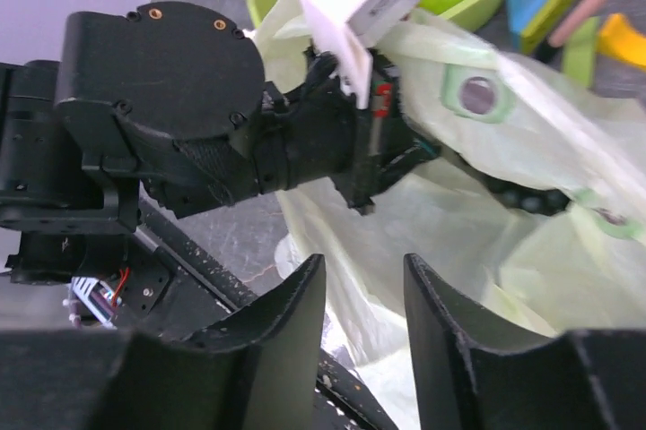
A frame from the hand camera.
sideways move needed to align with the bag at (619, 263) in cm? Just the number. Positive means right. +17.9
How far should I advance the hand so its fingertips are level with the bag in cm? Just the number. 6.5
